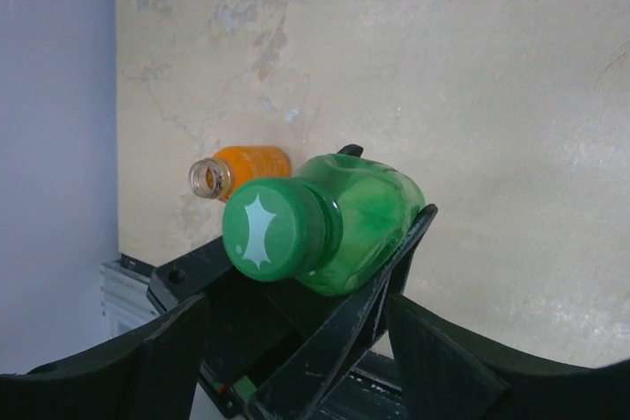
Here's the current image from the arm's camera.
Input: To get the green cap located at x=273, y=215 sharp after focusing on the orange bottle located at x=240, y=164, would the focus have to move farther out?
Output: no
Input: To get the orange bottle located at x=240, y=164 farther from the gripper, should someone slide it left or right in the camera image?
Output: left
